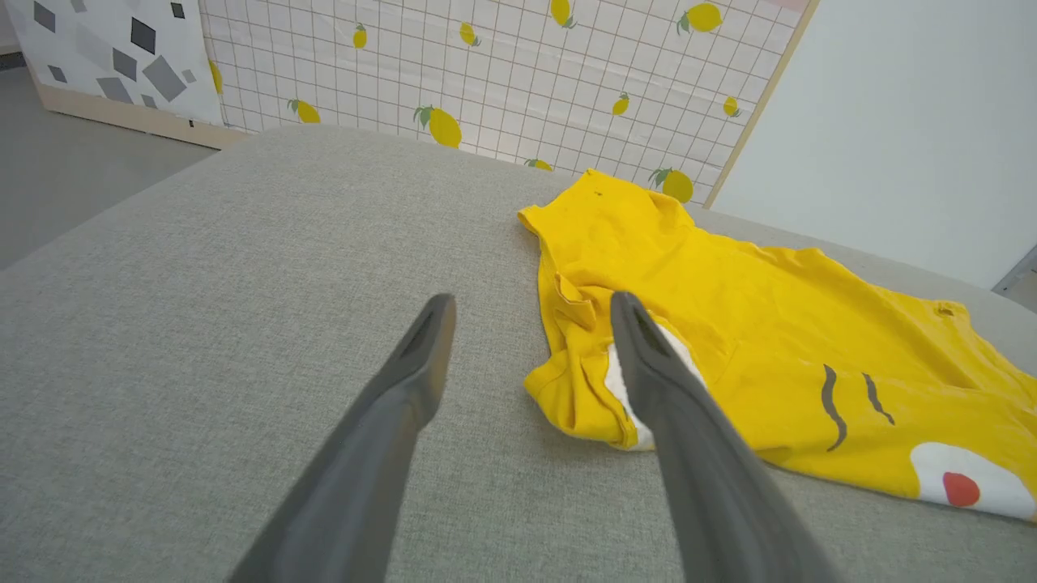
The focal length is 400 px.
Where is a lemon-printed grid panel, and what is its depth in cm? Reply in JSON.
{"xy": [486, 73], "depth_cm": 85.8}
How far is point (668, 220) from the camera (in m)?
0.37
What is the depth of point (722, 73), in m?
0.81
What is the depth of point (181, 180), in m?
0.33
